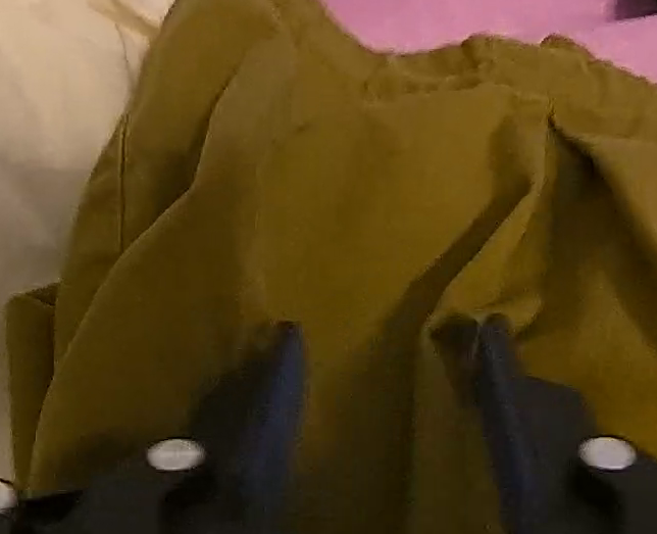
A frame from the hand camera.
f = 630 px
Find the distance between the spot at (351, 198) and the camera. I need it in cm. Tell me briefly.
Its depth is about 13.2 centimeters.
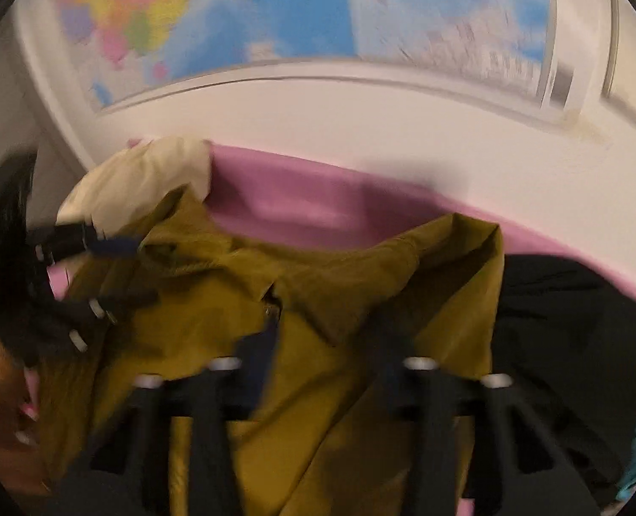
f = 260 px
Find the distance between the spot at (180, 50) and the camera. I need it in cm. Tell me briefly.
Its depth is about 18.0 centimeters.
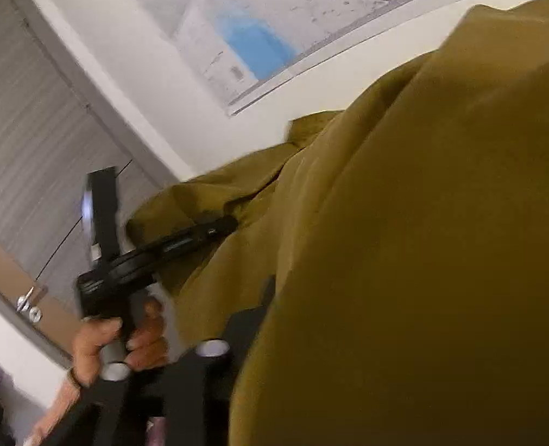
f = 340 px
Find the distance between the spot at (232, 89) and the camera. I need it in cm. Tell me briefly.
Its depth is about 44.3 centimeters.
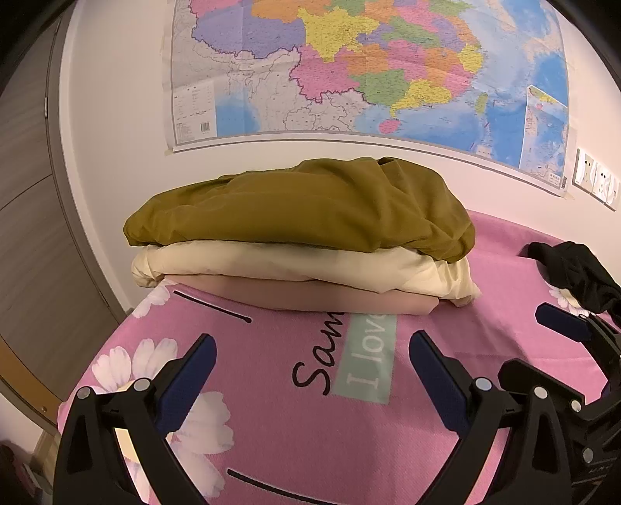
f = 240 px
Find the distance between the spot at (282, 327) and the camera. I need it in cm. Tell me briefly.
Its depth is about 22.5 centimeters.
